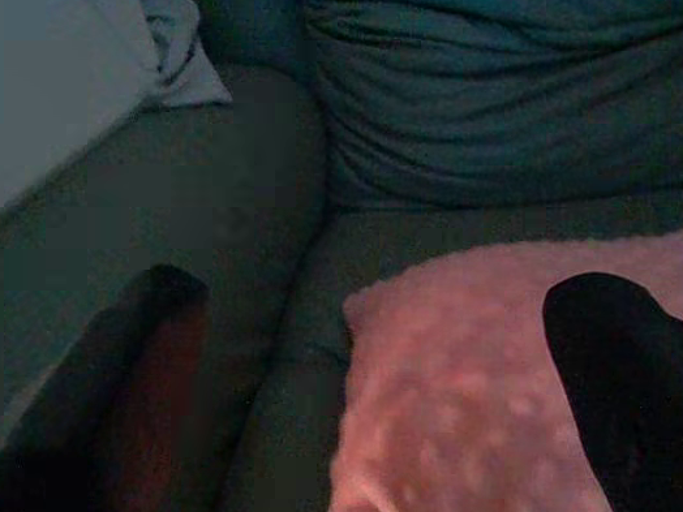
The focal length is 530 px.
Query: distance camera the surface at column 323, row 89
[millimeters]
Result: Roughly 599mm from the viewpoint.
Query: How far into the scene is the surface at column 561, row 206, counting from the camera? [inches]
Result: Somewhere near 21.2in.
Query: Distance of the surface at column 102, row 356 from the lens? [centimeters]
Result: Around 6.8cm.
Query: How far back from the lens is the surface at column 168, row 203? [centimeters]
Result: It's roughly 35.7cm from the lens.
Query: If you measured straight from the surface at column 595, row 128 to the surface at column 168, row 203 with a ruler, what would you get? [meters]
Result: Roughly 0.423m in a straight line.
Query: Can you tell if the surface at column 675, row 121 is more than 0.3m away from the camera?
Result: Yes
